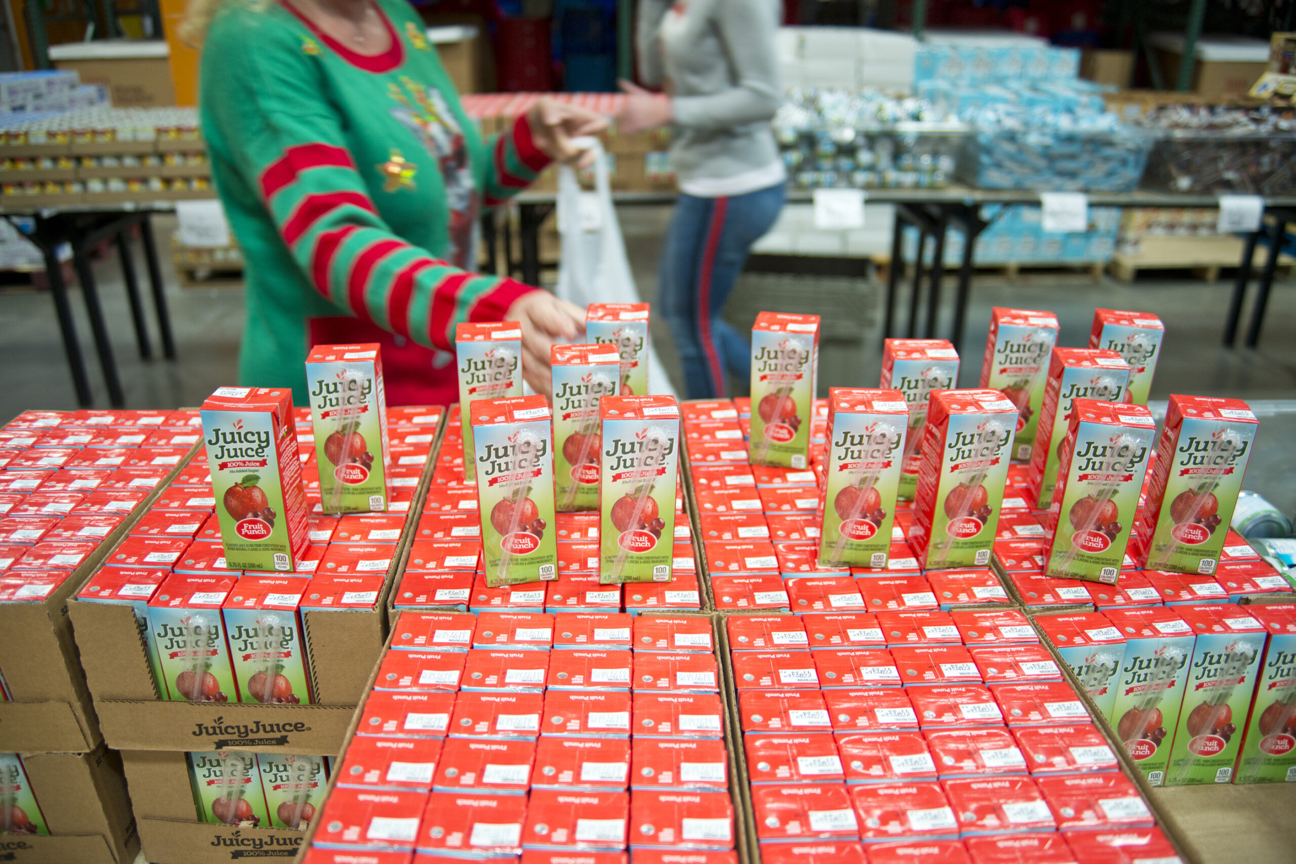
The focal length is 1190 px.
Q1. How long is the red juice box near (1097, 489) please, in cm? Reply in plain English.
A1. Looks like 12.3 centimeters.

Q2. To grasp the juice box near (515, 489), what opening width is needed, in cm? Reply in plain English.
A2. Somewhere near 5.0 centimeters.

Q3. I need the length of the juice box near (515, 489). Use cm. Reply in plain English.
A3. Maybe 12.2 centimeters.

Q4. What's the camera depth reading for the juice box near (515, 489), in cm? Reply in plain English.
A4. Roughly 79.2 centimeters from the viewpoint.

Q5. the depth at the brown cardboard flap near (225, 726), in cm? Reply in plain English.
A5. About 79.1 centimeters from the camera.

